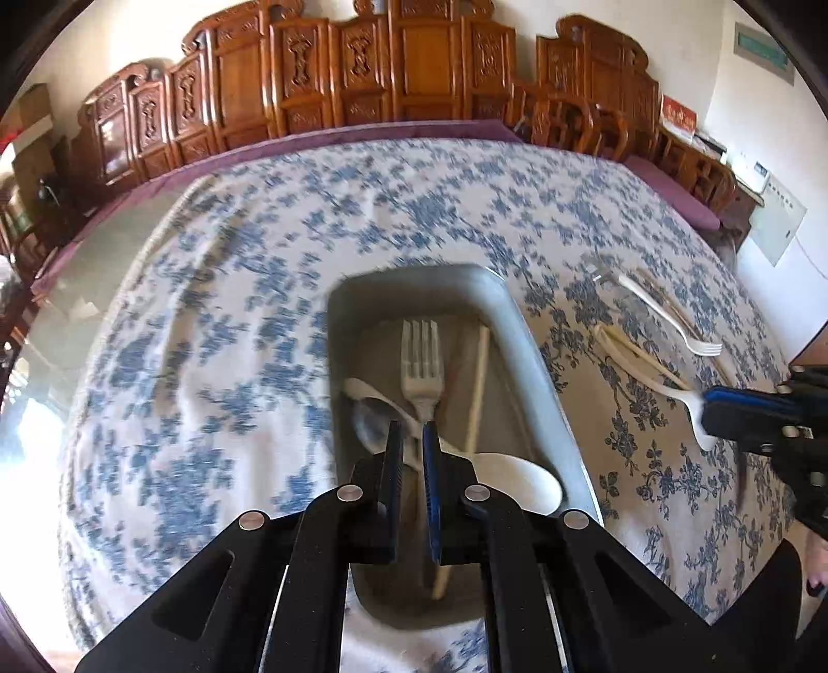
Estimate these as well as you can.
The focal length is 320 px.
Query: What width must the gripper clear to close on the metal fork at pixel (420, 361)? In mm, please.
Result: 29 millimeters
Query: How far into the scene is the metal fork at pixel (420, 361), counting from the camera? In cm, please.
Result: 22.0 centimeters
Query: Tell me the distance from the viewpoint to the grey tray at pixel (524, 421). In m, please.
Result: 0.208 meters
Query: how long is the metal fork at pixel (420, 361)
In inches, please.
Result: 2.8 inches
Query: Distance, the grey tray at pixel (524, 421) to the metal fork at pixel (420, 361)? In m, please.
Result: 0.084 meters
